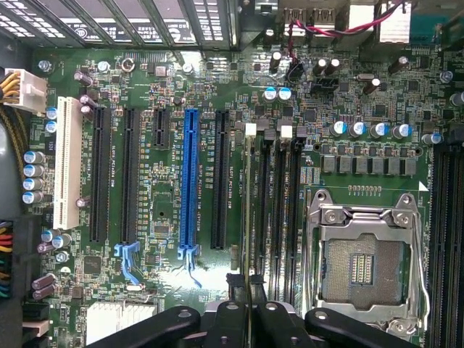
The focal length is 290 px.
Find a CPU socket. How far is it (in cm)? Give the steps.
Location: (362, 264)
Edge pixels: (303, 261), (423, 267)
Size in pixels = √((423 − 303)² + (267 − 261)²) = 120 px
Physical size ≈ 7.7 cm
Depth = focal length × physical size / size in pixels = 290 × 7.7 / 120 = 18.6 cm
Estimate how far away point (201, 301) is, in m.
0.193
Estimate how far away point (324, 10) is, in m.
0.171
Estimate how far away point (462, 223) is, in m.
0.186
